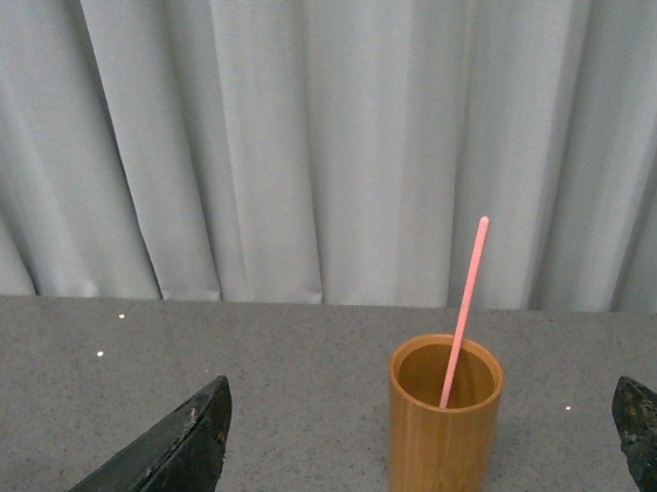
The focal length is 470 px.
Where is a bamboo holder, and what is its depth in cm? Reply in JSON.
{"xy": [440, 447], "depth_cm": 31.8}
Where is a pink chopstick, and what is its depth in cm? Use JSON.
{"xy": [484, 222], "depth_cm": 35.0}
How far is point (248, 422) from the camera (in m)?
0.458
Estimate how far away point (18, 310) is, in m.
0.622
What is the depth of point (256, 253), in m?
0.596
